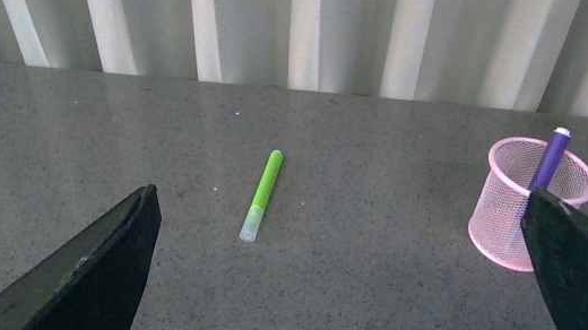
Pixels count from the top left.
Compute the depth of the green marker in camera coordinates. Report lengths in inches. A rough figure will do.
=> ~17 in
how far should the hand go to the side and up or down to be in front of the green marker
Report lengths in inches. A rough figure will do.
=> 2 in left / 10 in down
